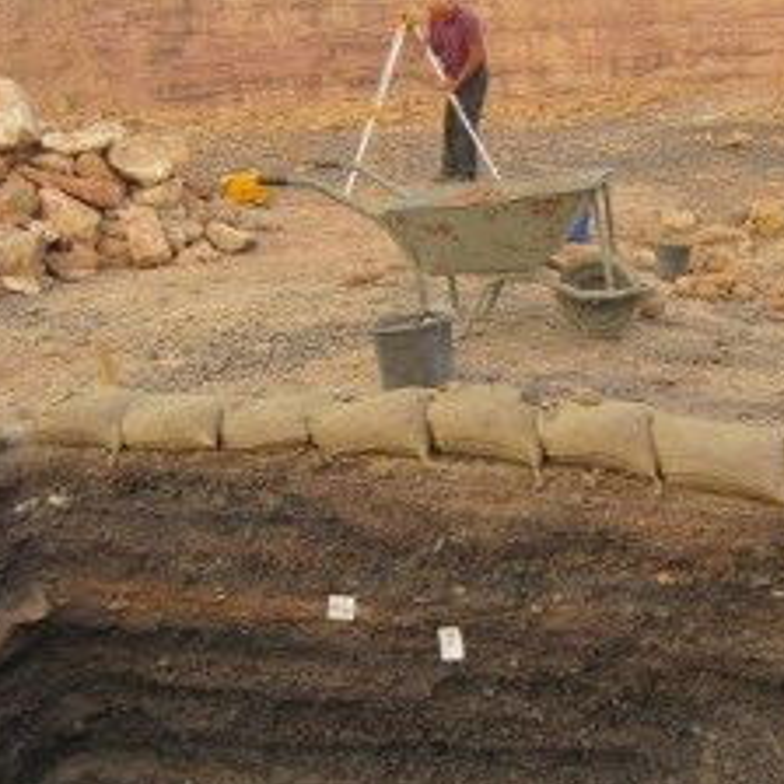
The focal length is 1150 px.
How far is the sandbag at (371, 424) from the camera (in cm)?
330.7
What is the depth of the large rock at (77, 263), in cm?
751.6
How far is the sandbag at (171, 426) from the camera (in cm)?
345.3
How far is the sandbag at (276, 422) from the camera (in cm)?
340.2
